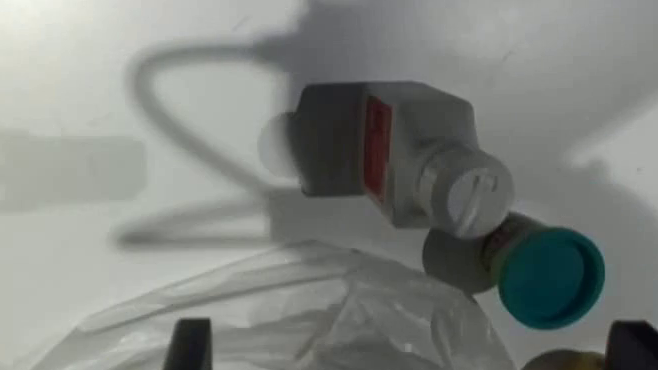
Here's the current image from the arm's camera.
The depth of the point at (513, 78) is 15.2 in.
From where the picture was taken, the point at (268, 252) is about 15.2 in away.
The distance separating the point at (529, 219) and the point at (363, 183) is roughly 3.4 in.
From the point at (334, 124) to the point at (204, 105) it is 2.6 in.
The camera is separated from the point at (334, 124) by 14.8 in.
